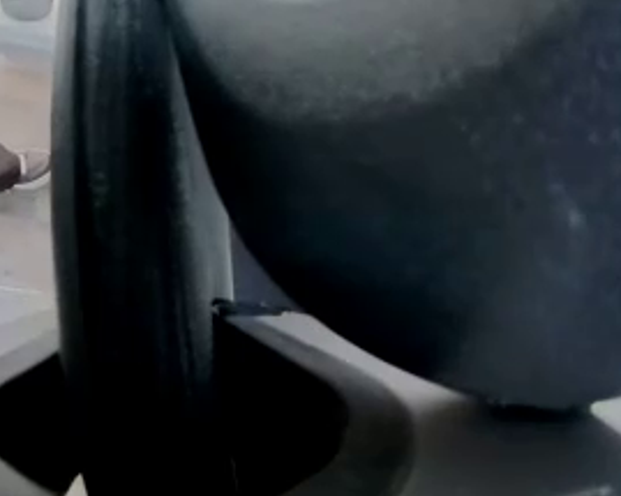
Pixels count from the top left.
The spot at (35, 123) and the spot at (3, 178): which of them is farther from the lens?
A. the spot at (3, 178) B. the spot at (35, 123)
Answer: B. the spot at (35, 123)
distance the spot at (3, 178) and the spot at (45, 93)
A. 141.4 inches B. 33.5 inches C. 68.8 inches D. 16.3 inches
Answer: D. 16.3 inches
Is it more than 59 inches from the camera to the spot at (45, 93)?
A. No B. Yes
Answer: A. No
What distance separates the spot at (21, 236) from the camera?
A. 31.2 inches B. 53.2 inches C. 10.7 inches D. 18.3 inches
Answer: A. 31.2 inches
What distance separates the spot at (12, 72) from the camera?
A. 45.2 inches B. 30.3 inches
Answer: B. 30.3 inches
